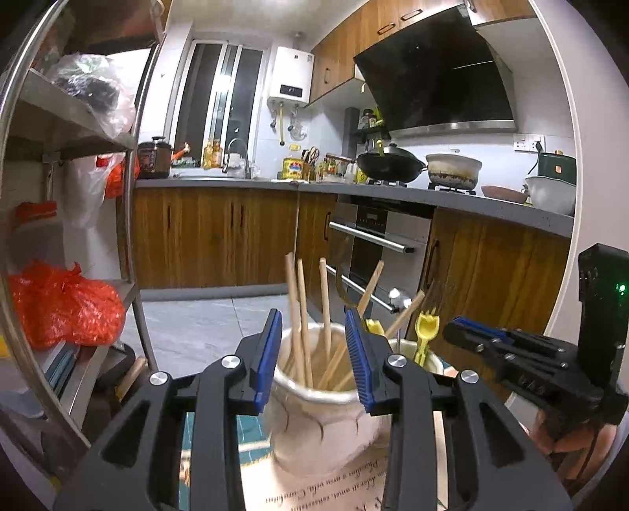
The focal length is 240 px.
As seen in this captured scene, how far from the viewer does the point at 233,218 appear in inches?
56.79

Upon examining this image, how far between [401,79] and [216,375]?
150.8 centimetres

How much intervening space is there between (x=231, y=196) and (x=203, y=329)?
80.4 cm

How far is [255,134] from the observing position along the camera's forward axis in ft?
6.064

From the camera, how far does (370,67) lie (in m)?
1.106

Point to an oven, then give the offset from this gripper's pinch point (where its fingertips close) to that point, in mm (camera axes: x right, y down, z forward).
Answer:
[376, 243], offset (228, -85, 693)

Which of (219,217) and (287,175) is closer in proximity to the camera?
(219,217)

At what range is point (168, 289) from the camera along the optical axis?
1374mm

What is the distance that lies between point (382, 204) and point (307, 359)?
31.43 inches

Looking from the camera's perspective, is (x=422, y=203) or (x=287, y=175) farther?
(x=287, y=175)

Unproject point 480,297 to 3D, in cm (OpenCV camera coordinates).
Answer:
(43.0, 10.2, 50.2)

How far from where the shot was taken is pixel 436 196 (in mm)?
594

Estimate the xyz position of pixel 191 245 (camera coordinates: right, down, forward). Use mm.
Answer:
(-744, -76, 1370)

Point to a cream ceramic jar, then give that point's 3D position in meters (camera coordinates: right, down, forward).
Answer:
[314,424], at (0.002, 0.101, 0.122)

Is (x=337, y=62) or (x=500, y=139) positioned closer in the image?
(x=500, y=139)

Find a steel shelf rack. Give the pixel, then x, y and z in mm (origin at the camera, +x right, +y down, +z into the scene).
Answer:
(129, 219), at (-531, -111, 556)

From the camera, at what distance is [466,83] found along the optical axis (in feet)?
2.398

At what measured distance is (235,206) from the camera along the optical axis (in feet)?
4.680

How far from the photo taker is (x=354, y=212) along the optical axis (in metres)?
1.017

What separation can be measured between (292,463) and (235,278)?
1.495 metres
